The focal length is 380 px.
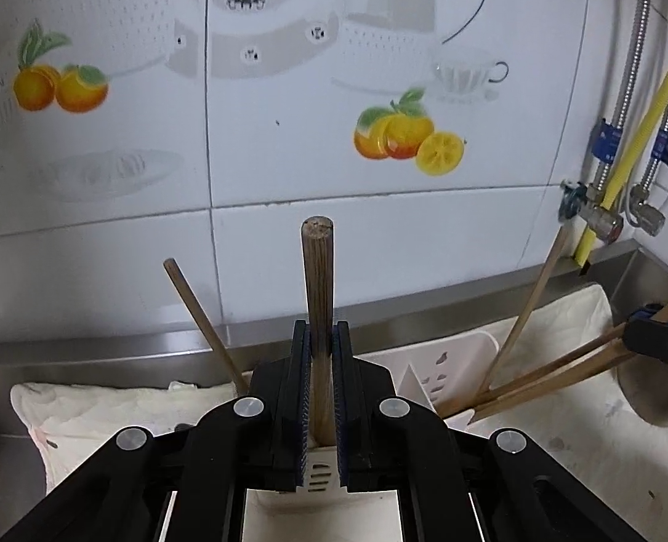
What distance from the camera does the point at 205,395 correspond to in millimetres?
284

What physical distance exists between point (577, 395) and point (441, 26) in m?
0.443

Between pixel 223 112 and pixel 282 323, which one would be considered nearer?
pixel 223 112

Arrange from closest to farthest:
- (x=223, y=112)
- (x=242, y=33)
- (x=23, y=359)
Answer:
1. (x=242, y=33)
2. (x=223, y=112)
3. (x=23, y=359)

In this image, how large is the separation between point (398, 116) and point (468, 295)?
0.203 metres

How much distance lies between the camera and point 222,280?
0.283m

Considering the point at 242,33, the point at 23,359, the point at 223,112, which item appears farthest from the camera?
the point at 23,359

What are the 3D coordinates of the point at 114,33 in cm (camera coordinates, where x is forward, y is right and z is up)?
(15.4, -12.3, 13.0)

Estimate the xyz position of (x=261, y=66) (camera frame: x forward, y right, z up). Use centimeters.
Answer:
(19.8, -4.3, 12.1)

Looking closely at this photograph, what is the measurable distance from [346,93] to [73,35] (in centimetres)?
17.7

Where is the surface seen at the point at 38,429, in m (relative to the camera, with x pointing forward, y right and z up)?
(0.249, -0.269, -0.156)

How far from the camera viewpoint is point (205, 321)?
0.675 ft

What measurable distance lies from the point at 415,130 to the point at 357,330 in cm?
17.4

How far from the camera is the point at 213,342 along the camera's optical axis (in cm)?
21.0

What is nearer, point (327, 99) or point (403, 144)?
point (327, 99)

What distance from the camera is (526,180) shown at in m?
0.331

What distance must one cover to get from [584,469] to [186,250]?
453mm

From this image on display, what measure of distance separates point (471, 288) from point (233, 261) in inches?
9.61

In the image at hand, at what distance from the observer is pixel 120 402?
25.7 cm

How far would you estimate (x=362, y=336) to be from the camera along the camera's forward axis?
0.336 metres

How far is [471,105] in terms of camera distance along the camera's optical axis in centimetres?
26.1

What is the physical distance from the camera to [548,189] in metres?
0.351

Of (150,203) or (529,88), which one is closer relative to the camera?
(150,203)
